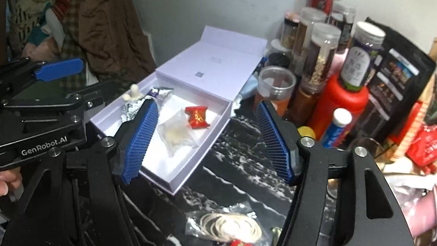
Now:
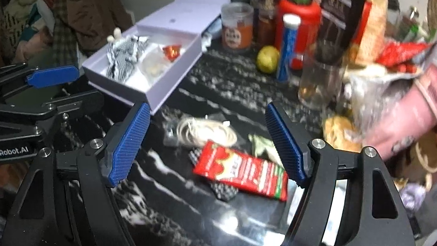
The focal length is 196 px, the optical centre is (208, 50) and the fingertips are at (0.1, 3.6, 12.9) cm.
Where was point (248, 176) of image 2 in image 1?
out of view
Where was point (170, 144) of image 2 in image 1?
[192, 233]
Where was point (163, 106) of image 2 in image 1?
[184, 186]
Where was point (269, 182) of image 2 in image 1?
out of view
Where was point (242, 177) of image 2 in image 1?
out of view
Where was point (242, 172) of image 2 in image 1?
out of view
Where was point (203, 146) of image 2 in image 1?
[228, 241]
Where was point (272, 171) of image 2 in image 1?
out of view
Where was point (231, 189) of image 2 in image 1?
out of view
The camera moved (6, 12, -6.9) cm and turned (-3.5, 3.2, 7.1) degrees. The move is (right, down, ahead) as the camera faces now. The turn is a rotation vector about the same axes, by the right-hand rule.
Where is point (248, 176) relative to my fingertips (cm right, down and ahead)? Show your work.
In image 1: out of view, so can't triangulate
Depth ≈ 21.2 cm
Right of the camera ≈ 5.2 cm
Down from the camera ≈ 16.4 cm
From the fingertips = (right, down, depth) − fingertips = (5.2, 16.4, 21.2) − (0.1, 3.6, 12.9) = (5.1, 12.8, 8.3) cm
If I closed now, would that point be between the fingertips? no
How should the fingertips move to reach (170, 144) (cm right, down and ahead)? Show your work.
In image 1: (192, 233)
Lens distortion: too large to triangulate
Depth ≈ 29.1 cm
Right of the camera ≈ -6.2 cm
Down from the camera ≈ 15.5 cm
From the fingertips = (right, down, depth) − fingertips = (-6.2, 15.5, 29.1) − (0.1, 3.6, 12.9) = (-6.3, 11.9, 16.2) cm
If I closed now, would that point be between the fingertips? no
